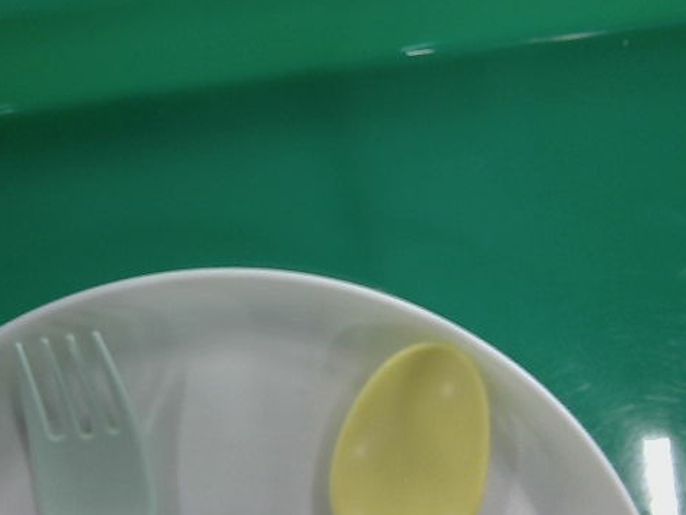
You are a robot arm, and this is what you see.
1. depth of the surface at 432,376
6 inches
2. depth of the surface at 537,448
6 inches
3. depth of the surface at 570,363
6 inches
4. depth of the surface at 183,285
5 inches
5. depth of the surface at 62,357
5 inches
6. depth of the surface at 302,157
6 inches
